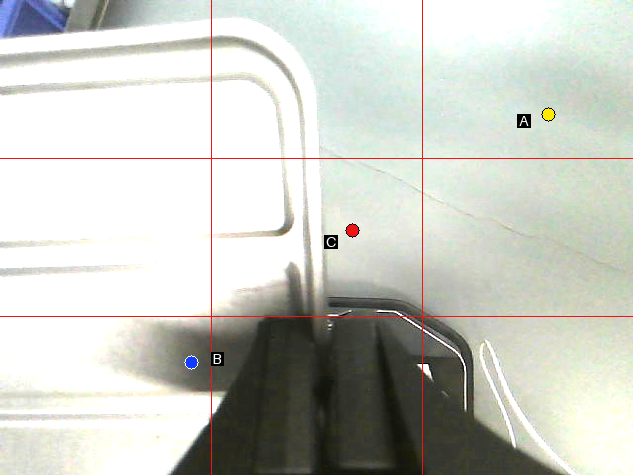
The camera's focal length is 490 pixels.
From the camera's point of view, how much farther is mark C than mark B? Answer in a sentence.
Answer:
Mark C is 87.5 cm farther back.
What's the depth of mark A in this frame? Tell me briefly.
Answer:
Depth: 91.3 cm.
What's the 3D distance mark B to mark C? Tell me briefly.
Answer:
About 88.2 cm.
